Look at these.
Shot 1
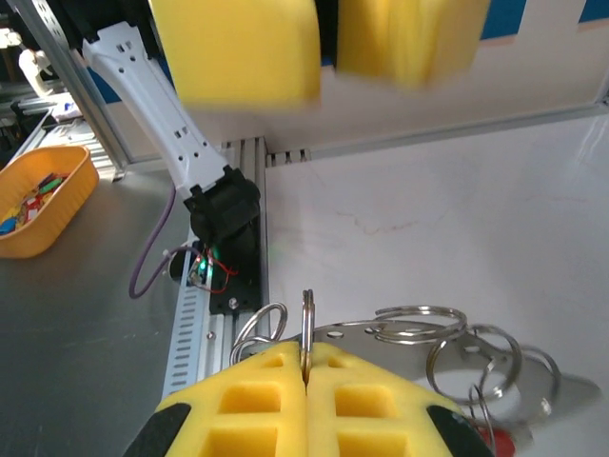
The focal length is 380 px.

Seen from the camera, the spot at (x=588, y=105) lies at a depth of 76 centimeters.
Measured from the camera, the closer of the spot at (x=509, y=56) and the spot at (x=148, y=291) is the spot at (x=148, y=291).
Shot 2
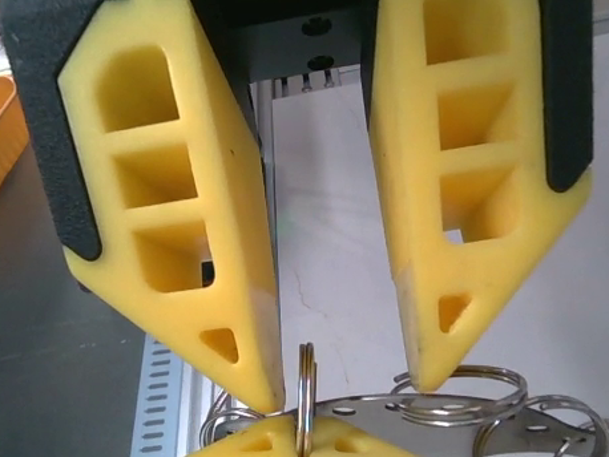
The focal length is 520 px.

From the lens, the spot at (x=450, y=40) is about 8 centimeters away.
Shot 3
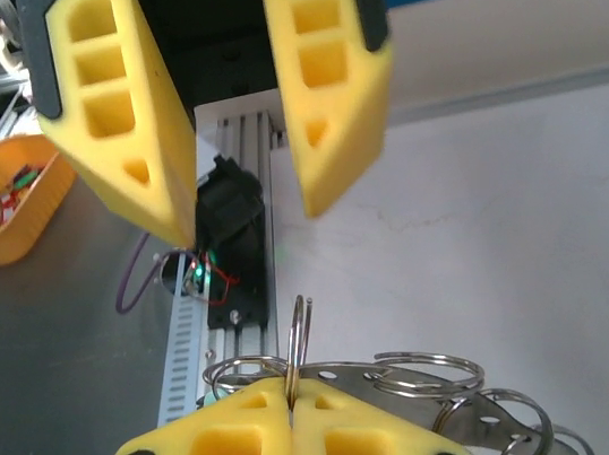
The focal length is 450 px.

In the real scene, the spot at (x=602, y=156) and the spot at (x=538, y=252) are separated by 18 centimeters, point to point.
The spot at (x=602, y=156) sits 57 centimeters from the camera.
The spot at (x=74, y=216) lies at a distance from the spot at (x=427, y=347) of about 55 centimeters.
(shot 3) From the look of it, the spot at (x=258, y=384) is 9 centimeters from the camera.
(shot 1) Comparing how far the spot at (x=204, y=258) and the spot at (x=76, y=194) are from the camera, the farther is the spot at (x=76, y=194).
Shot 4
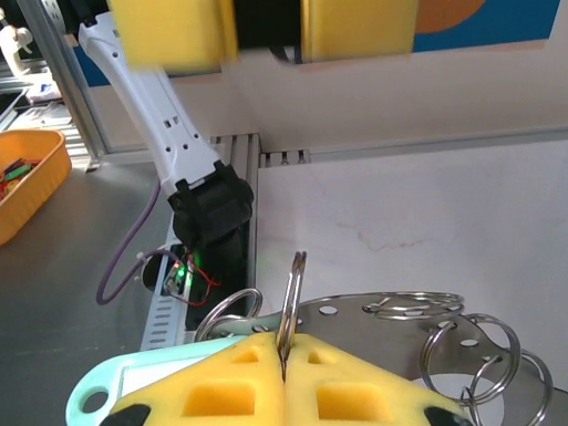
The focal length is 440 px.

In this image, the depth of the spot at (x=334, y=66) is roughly 72 centimeters.
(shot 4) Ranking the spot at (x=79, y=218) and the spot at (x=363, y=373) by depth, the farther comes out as the spot at (x=79, y=218).
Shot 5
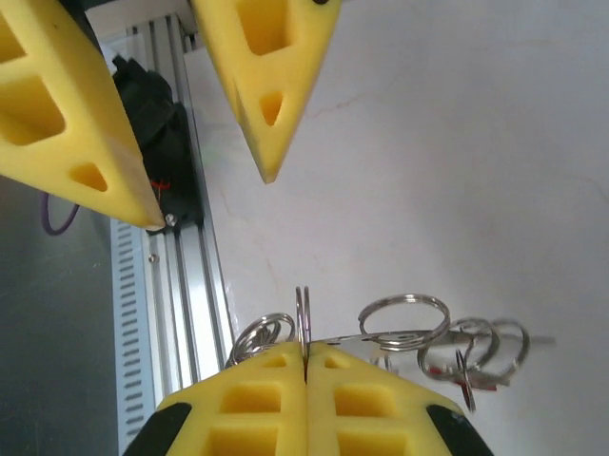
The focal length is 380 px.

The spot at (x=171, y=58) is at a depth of 58 centimeters.
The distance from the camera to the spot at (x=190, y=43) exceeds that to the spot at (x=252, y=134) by 52 centimeters.
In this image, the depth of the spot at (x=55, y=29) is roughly 7 centimeters.
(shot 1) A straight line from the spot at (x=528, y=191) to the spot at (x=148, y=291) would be 60 centimeters long.
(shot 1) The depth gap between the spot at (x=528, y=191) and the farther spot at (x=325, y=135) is 21 centimeters.
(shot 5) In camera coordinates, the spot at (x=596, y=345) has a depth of 33 centimeters.
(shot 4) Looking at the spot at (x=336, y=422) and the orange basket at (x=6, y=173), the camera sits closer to the spot at (x=336, y=422).
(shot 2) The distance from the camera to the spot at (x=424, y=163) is 7 centimeters.
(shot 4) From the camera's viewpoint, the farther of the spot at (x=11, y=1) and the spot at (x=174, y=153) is the spot at (x=11, y=1).
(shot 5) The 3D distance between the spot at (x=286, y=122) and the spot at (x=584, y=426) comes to 38 centimeters.
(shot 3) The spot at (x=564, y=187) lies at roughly 55 centimeters from the camera.
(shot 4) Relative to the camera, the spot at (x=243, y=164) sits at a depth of 73 centimeters.
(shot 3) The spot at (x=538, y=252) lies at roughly 50 centimeters from the camera.
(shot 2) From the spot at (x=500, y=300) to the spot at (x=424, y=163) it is 2 centimeters.
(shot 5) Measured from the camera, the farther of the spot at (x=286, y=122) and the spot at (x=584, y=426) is the spot at (x=584, y=426).
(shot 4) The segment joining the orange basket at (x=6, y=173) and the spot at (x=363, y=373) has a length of 85 centimeters.
